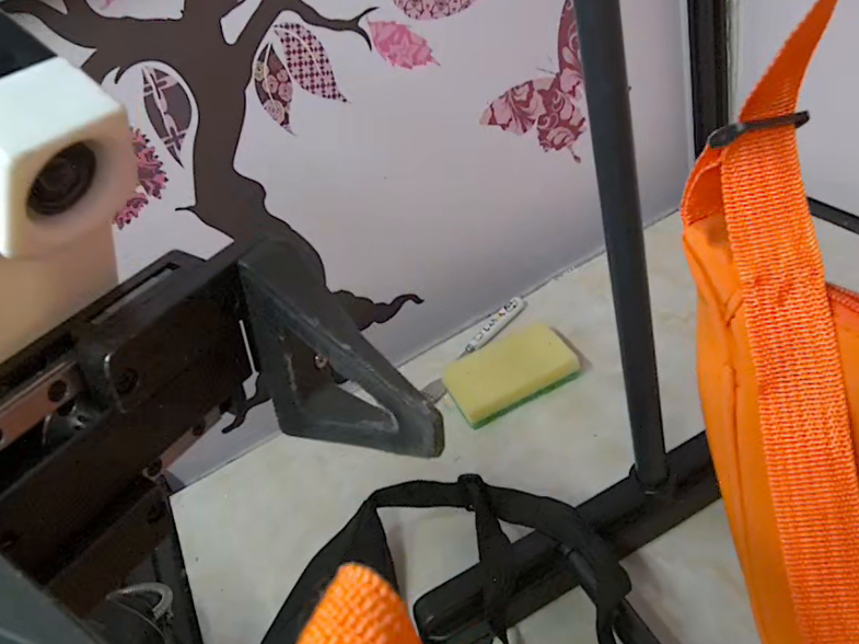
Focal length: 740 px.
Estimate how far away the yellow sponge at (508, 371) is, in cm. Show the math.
Actual size ≈ 11.8 cm
Opposite edges: (455, 400), (565, 342)
Size in pixels = sqrt((565 - 455)^2 + (400 - 342)^2) = 124 px
Distance = focal length * actual size / size in pixels = 740 * 11.8 / 124 = 70.4 cm
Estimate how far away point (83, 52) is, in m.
0.593
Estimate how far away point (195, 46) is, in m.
0.626
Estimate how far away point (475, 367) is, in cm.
71.2
